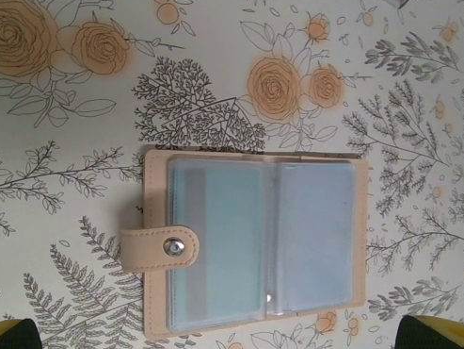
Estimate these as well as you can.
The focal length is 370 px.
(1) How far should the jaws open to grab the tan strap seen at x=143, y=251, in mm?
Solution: about 21 mm
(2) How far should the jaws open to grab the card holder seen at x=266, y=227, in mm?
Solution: about 100 mm
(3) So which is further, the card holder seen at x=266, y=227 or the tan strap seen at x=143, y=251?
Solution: the card holder
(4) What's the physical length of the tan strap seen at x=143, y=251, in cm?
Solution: about 3.9 cm
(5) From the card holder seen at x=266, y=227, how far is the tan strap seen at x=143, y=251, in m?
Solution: about 0.080 m
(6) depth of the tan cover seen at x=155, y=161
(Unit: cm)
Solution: about 19.6 cm
